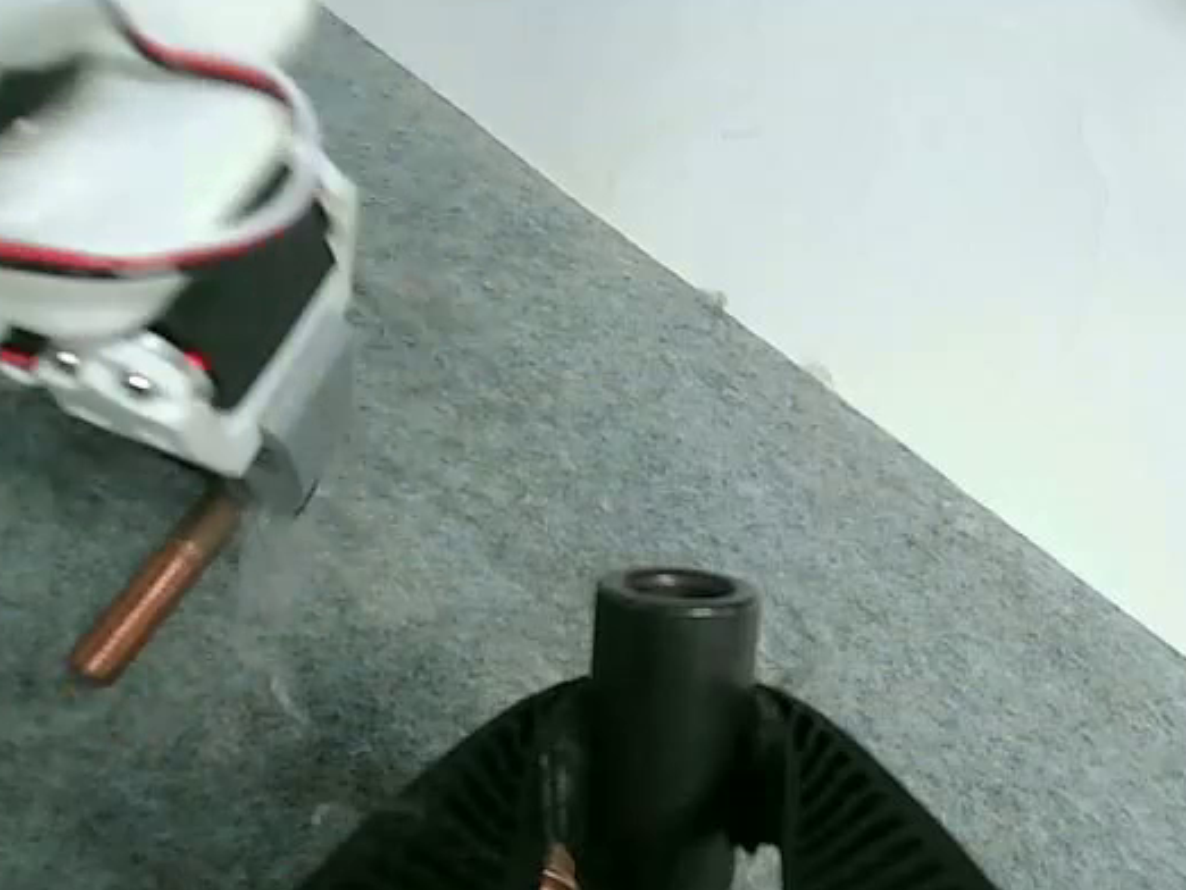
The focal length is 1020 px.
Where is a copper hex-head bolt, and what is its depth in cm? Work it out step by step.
Pixel: (105, 652)
Edges: (84, 678), (233, 495)
Apparent span = √((233 - 84)² + (678 - 495)²) = 236 px
Actual span ≈ 4.2 cm
Distance = focal length × actual span / apparent span = 1020 × 4.2 / 236 = 18.2 cm
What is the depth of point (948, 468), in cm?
46.6
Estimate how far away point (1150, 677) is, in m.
0.413
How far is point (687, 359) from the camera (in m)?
0.438
